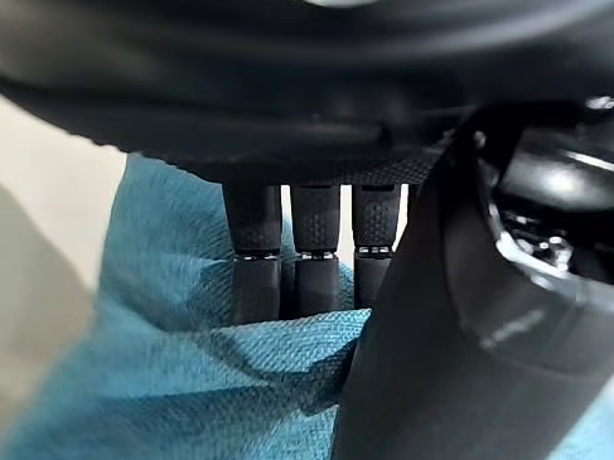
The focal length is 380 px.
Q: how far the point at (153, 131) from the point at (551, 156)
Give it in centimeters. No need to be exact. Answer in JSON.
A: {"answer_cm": 6}
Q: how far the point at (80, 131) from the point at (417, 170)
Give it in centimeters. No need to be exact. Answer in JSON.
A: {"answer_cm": 6}
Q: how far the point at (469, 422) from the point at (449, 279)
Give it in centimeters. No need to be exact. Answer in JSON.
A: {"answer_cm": 3}
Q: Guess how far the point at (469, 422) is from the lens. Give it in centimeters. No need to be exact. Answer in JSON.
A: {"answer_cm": 7}
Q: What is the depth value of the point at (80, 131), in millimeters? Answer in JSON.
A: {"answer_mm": 68}
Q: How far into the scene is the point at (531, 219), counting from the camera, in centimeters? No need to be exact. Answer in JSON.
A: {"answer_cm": 6}
